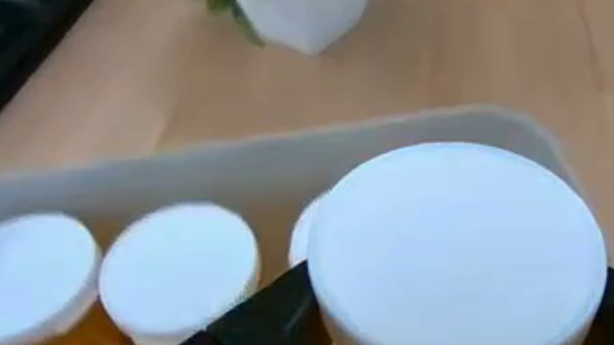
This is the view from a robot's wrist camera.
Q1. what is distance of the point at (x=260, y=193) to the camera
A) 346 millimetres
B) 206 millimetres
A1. B

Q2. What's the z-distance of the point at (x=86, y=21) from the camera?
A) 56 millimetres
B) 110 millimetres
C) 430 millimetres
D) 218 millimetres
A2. C

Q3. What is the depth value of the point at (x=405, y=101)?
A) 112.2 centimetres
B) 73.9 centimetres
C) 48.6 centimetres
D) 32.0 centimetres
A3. D

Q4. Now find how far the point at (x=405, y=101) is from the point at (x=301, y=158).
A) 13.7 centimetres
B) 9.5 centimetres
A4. A

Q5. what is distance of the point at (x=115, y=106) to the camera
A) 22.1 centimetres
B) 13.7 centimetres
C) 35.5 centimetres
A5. C

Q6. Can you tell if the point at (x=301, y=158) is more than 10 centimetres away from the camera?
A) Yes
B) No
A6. A

